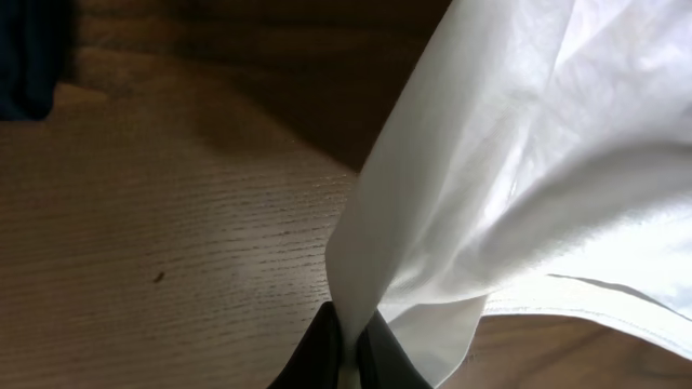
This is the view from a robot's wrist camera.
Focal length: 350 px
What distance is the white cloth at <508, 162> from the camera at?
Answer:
about 6.5 inches
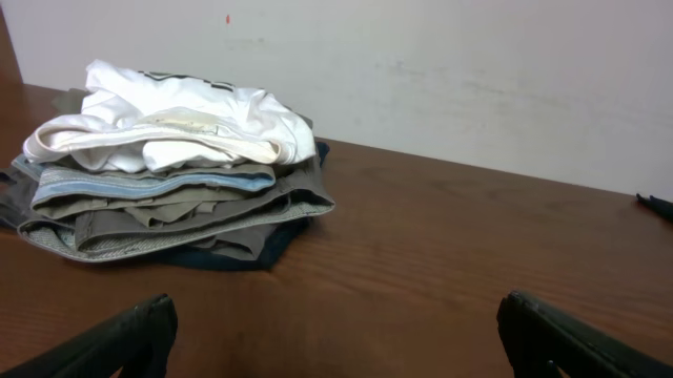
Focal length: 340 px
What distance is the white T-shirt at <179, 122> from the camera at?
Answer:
about 12.3 inches
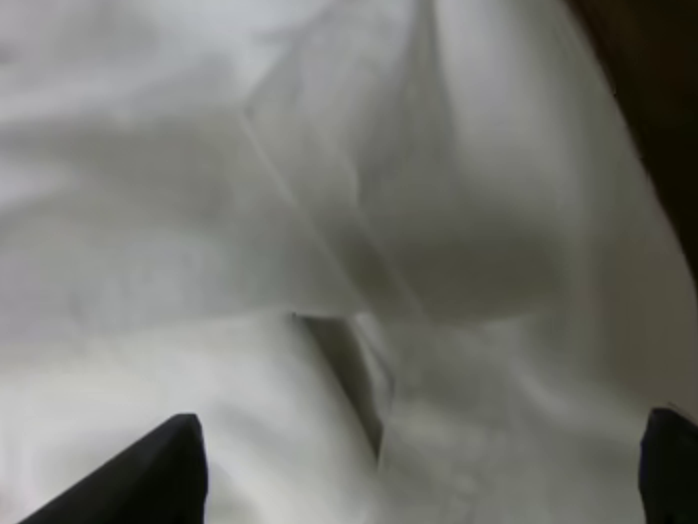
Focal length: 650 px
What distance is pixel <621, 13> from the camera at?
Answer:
about 6.7 inches
